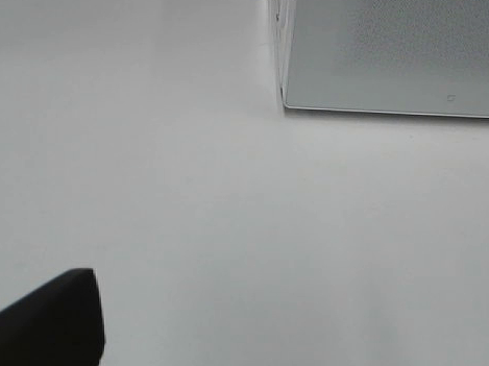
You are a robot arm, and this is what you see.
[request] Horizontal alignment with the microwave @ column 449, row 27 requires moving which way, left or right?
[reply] right
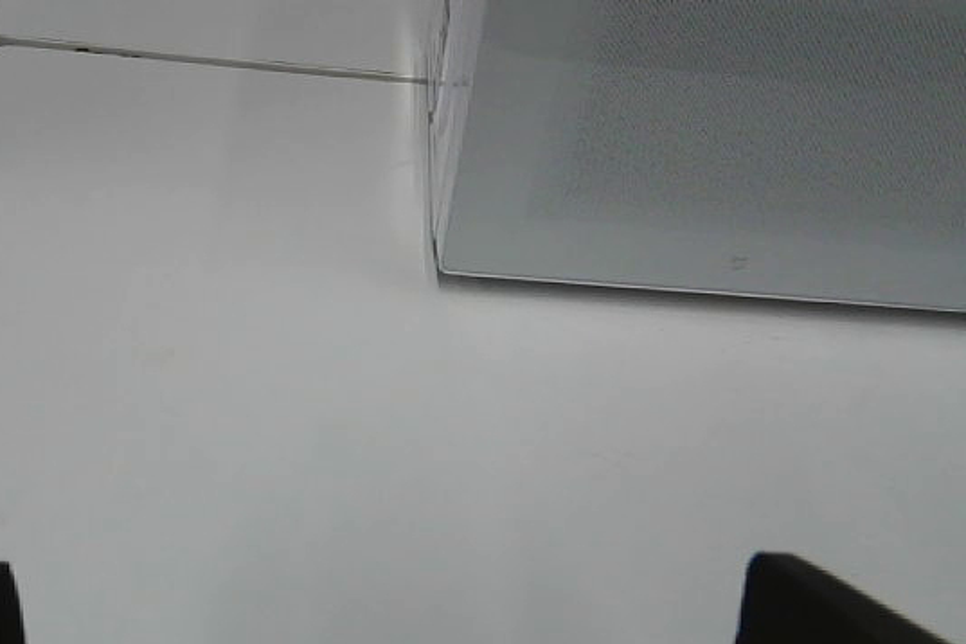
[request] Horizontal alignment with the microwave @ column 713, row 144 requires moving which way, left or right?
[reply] right
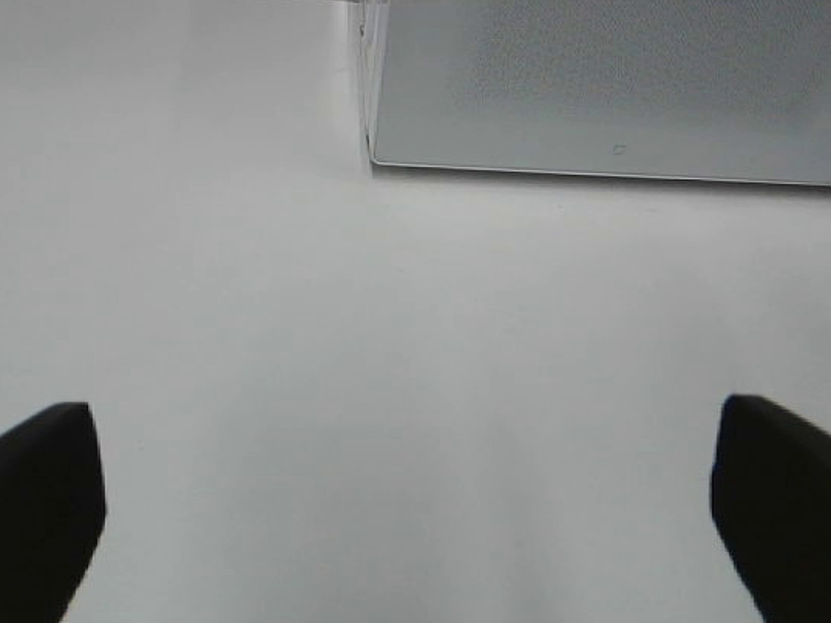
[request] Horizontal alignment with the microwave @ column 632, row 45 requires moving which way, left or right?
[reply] right
